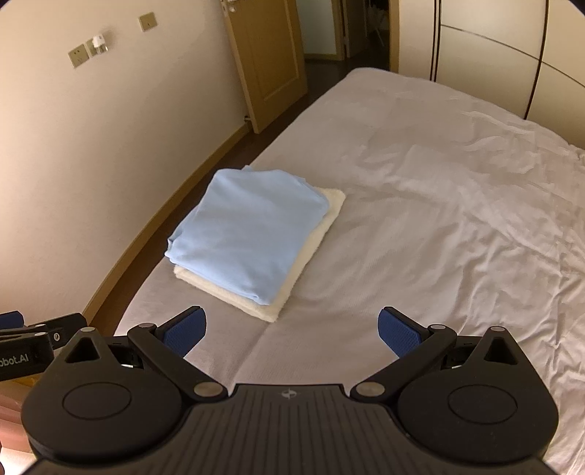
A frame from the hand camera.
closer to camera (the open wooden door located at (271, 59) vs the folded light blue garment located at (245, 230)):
the folded light blue garment
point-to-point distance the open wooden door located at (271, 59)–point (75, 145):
143.6 cm
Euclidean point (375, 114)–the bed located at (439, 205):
43.0 cm
